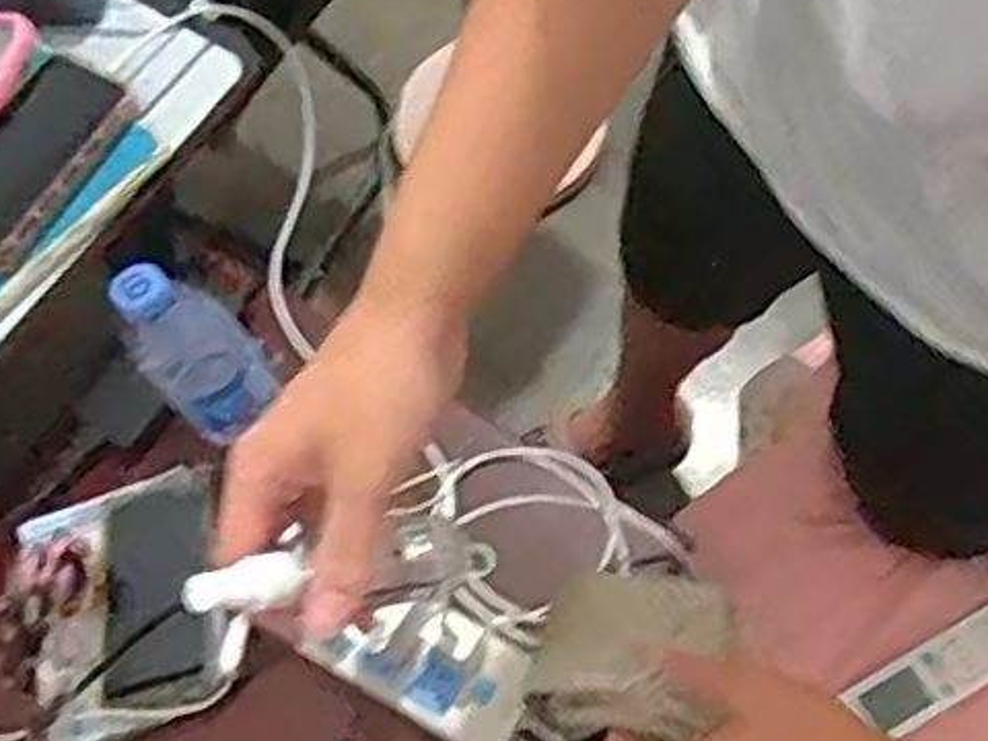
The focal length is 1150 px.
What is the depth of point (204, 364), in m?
0.788
